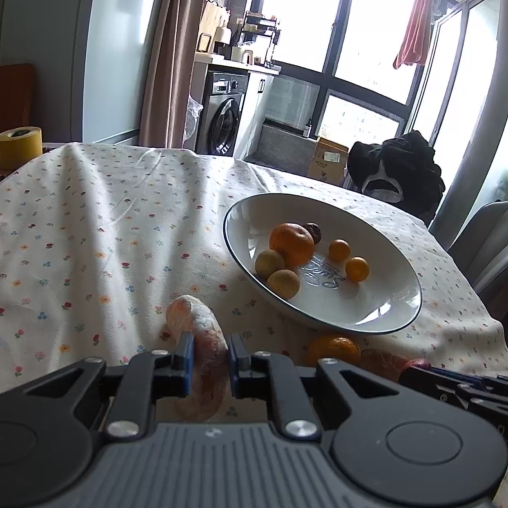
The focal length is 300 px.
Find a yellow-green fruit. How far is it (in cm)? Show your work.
Pixel: (285, 283)
Edge pixels: (274, 272), (295, 294)
Span in the image = sqrt((295 - 274)^2 + (294 - 272)^2) = 30 px
Physical span ≈ 2.6 cm
Depth = focal length * physical span / span in the image = 300 * 2.6 / 30 = 26.0 cm
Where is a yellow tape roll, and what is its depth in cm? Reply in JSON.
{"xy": [19, 145], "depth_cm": 37.3}
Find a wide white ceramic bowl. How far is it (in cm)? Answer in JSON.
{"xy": [382, 304], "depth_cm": 26.7}
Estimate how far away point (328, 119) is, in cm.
248.0
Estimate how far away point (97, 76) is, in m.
0.791
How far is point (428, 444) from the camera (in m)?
0.044
